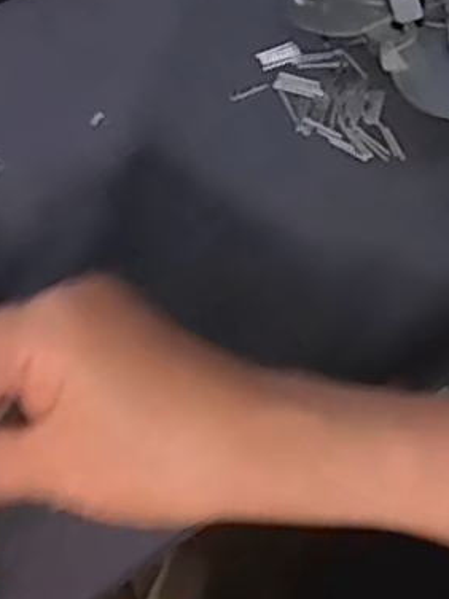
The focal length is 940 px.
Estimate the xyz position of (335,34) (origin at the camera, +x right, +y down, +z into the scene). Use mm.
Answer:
(55, -131, 455)

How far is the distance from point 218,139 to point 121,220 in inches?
2.35

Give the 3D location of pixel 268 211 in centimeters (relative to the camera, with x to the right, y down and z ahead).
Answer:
(2.0, -4.0, 41.7)

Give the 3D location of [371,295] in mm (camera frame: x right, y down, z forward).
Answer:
(63, -2, 404)

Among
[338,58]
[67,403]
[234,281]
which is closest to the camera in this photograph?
[67,403]

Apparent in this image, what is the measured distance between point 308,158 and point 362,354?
0.092m

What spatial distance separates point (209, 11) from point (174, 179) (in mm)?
106

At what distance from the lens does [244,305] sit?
0.405m

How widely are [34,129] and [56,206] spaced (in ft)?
0.150

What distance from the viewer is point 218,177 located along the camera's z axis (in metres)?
0.424

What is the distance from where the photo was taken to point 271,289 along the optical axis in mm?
407

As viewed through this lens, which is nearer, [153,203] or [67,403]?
[67,403]

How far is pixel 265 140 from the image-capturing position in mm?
430

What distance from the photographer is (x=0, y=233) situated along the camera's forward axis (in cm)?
41.0

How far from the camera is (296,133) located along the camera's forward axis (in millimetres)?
431

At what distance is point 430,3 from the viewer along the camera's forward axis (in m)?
0.448

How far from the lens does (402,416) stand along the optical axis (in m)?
0.299

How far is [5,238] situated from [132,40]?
12.8 centimetres

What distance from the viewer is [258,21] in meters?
0.463

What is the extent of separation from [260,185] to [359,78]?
0.076 metres

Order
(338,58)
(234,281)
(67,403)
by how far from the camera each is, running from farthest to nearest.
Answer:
(338,58) → (234,281) → (67,403)

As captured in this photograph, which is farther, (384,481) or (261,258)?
(261,258)
